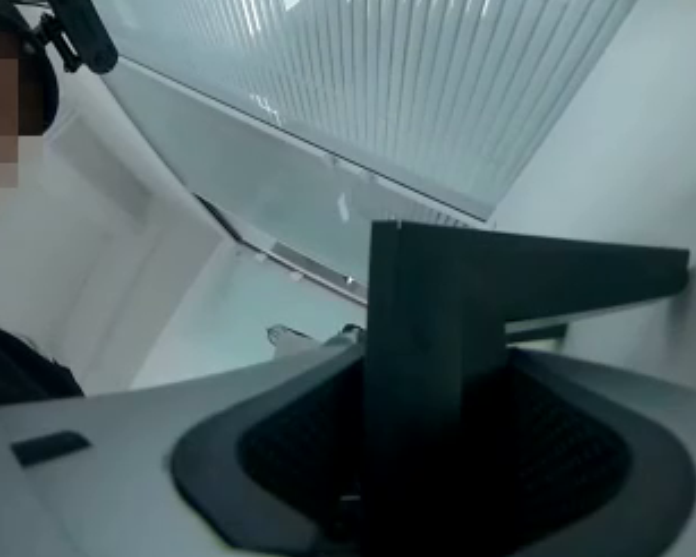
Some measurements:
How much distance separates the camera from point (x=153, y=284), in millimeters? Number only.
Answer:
2958
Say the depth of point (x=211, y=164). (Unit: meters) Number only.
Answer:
1.29
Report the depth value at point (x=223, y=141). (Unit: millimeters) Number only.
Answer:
1018
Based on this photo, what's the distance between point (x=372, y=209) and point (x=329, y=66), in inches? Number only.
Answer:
17
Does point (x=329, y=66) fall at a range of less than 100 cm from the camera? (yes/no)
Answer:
yes
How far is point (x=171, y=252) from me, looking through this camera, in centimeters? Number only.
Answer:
299
